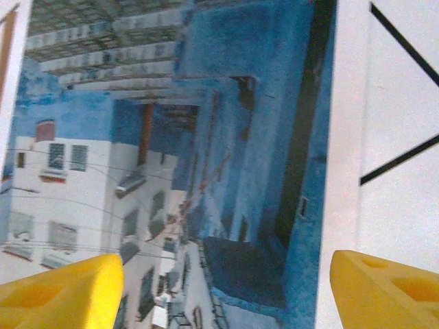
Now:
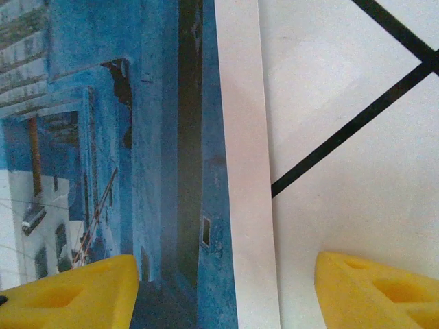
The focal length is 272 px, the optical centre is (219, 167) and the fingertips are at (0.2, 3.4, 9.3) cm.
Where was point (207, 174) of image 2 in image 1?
[310, 167]
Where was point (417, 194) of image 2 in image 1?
out of view
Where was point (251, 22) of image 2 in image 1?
[359, 74]
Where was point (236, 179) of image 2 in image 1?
[333, 173]
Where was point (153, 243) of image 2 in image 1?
[255, 213]
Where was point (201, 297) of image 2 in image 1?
[290, 255]
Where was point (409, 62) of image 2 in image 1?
out of view
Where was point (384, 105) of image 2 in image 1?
out of view
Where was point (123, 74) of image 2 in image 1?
[249, 87]
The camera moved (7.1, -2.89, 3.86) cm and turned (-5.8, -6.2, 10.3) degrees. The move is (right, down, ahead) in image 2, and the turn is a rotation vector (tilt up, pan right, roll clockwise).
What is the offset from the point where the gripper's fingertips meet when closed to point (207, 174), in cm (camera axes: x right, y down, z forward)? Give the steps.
In image 1: (310, 167)
Lens distortion: small
With the camera's turn undone = (310, 167) rotated by (5.8, 6.2, -10.3) degrees = (341, 119)
Shift in x = 341 - 207 = 134 px
Pixels from centre = 341 - 219 = 122 px
Depth = (focal length * move right - pixels from centre * move ahead) / shift = (272 * 7.1 - 122 * 3.86) / 134 = (1931.2 - 470.92) / 134 = 1460.28 / 134 = 10.9 cm
Right of the camera = (x - centre x) * depth / focal length = (207 - 219) * 10.9 / 272 = -0.5 cm
Down from the camera = (y - centre y) * depth / focal length = (174 - 167) * 10.9 / 272 = 0.3 cm
From the fingertips = (right, down, depth) - fingertips = (-0.5, 0.3, 10.9) - (0.2, 3.4, 9.3) = (-0.7, -3.1, 1.6) cm
Is that point where the fingertips would close? no
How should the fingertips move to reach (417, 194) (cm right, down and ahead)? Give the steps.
In image 1: out of view, so can't triangulate
Depth: about 7.9 cm
Right of the camera = (x - centre x) * depth / focal length = (417 - 219) * 7.9 / 272 = 5.8 cm
Down from the camera = (y - centre y) * depth / focal length = (194 - 167) * 7.9 / 272 = 0.8 cm
From the fingertips = (right, down, depth) - fingertips = (5.8, 0.8, 7.9) - (0.2, 3.4, 9.3) = (5.6, -2.6, -1.4) cm
Is that point where the fingertips would close? no
